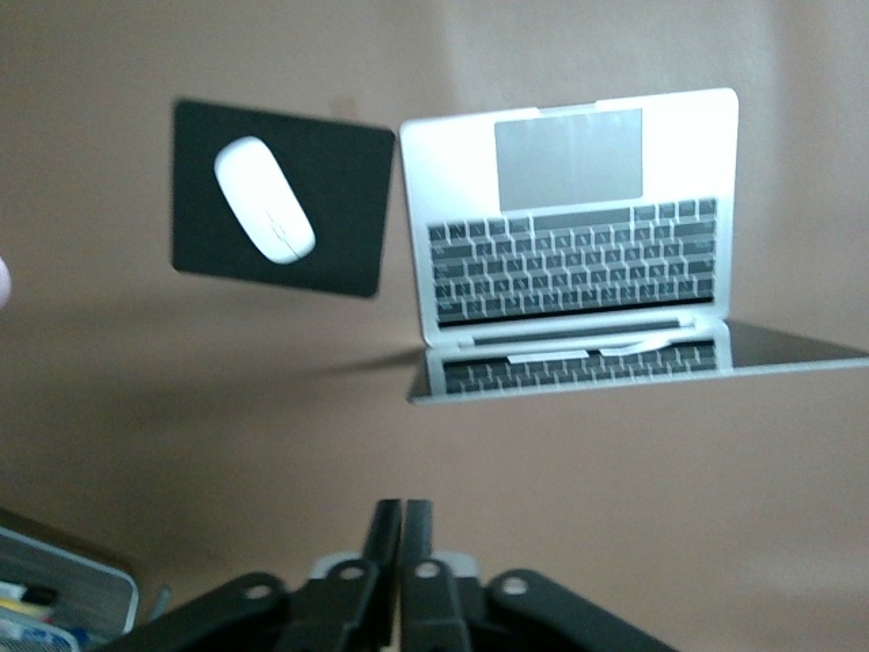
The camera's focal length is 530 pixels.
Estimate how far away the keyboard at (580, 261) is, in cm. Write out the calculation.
Physical size ≈ 27.1 cm
Edges: (433, 275), (714, 249)
Size in the image = √((714 - 433)² + (275 - 249)²) = 282 px
Depth = focal length × physical size / size in the image = 530 × 27.1 / 282 = 50.9 cm
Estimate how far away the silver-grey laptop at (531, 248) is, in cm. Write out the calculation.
Physical size ≈ 30.3 cm
Edges: (415, 260), (732, 228)
Size in the image = √((732 - 415)² + (260 - 228)²) = 319 px
Depth = focal length × physical size / size in the image = 530 × 30.3 / 319 = 50.3 cm
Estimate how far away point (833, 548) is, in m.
0.594
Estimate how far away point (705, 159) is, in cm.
48.0
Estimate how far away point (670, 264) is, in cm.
50.5
